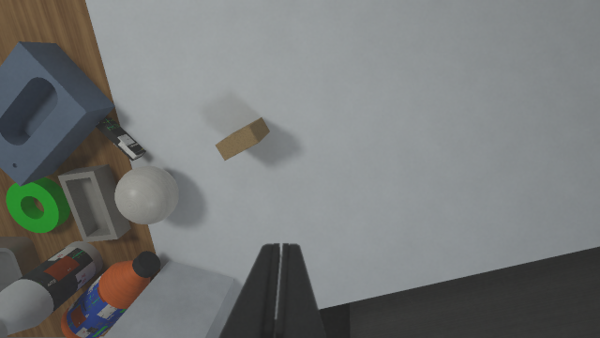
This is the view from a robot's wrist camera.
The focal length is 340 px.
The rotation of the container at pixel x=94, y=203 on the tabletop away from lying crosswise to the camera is 80°.
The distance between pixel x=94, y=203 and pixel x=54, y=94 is 13.8 cm.
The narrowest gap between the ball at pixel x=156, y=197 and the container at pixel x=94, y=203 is 2.8 cm.
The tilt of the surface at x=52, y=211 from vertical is 90°.
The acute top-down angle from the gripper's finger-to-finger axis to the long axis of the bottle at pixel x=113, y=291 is 42°.
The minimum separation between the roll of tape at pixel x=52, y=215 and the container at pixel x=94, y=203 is 2.6 cm.
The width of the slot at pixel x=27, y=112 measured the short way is 3.5 cm.
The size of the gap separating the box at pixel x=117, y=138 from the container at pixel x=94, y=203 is 4.0 cm.
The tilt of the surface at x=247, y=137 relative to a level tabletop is 0°.
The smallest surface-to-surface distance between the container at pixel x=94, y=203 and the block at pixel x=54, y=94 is 1.5 cm.
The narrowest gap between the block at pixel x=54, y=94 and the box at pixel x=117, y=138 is 0.5 cm.
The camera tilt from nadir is 19°.
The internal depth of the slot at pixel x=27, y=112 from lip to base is 2.8 cm.
